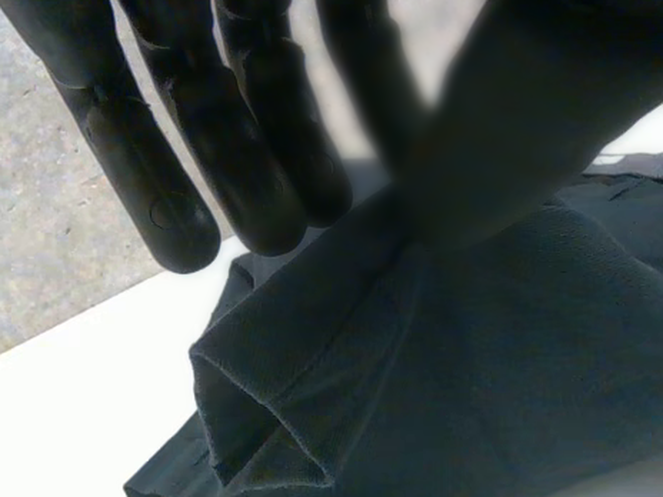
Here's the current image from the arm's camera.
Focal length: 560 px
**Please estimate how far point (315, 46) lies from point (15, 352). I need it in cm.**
About 53.5 cm

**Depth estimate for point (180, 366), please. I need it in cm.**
About 50.6 cm

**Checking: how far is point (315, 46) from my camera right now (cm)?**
About 75.6 cm

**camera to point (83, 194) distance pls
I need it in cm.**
About 66.9 cm

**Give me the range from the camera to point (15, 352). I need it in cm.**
About 65.0 cm

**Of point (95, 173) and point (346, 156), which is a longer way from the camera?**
Point (346, 156)

